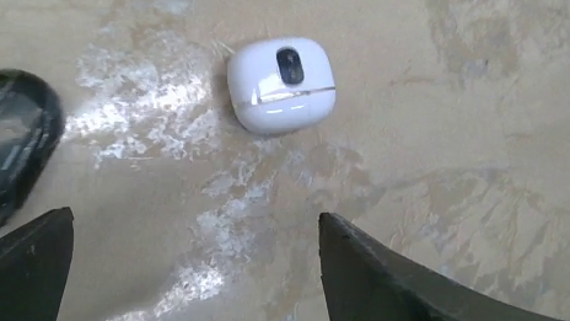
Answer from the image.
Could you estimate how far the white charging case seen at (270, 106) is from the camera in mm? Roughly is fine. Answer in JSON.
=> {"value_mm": 221}
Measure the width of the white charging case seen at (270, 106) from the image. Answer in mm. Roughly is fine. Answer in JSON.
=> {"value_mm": 52}
